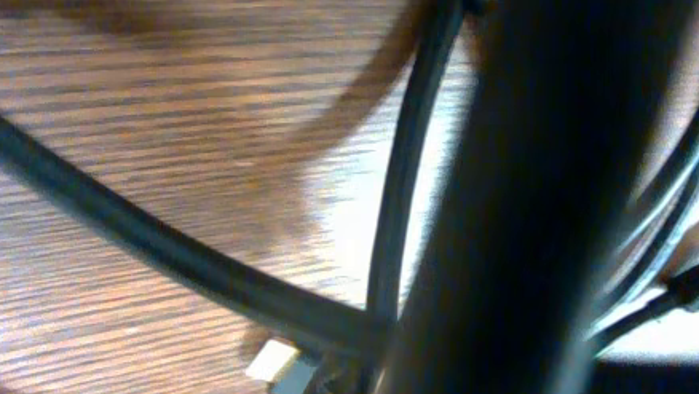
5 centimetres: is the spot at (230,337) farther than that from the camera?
Yes
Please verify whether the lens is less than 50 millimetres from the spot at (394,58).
No
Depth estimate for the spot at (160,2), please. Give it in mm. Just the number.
80
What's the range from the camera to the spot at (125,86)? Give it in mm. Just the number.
84
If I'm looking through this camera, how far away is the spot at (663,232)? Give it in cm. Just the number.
13.5
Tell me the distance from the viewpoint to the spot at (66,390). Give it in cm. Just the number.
10.9
